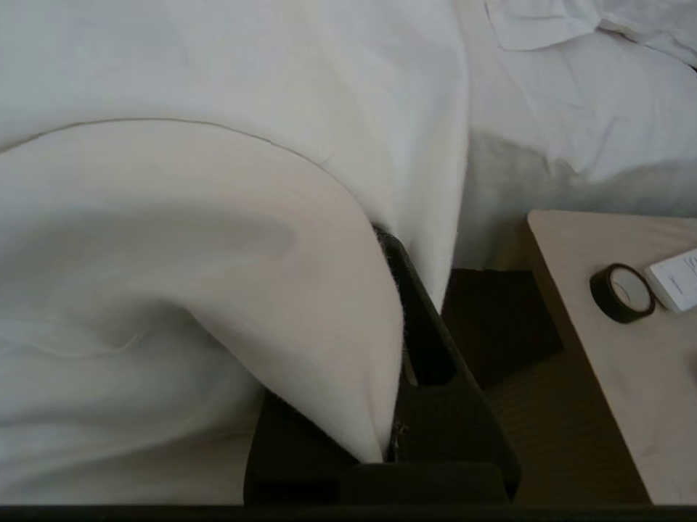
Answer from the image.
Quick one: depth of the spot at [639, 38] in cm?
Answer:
Approximately 55.0 centimeters.
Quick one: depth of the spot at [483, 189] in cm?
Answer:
Approximately 51.4 centimeters.
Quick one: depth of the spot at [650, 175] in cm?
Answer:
Approximately 56.2 centimeters.
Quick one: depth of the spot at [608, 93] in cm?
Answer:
Approximately 52.4 centimeters.
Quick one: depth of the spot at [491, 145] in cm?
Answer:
Approximately 46.9 centimeters.
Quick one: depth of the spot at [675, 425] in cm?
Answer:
Approximately 43.0 centimeters.
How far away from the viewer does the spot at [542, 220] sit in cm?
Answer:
Approximately 50.9 centimeters.
